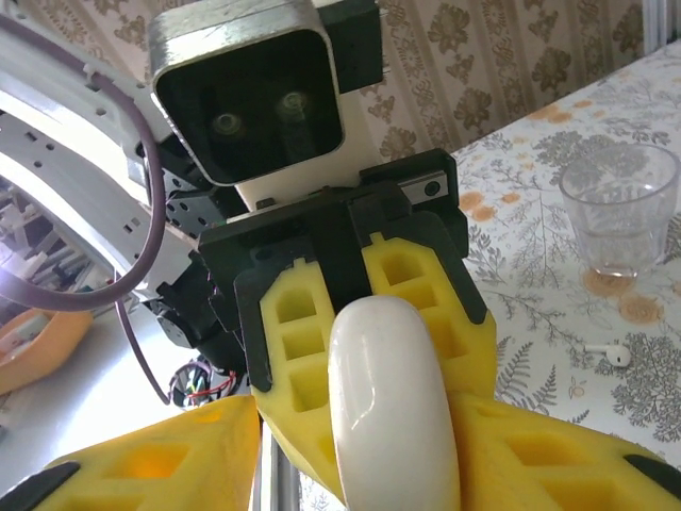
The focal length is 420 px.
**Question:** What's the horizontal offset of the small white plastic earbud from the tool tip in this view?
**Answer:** right: 21.0cm

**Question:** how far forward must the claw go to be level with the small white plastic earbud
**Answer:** 18.0cm

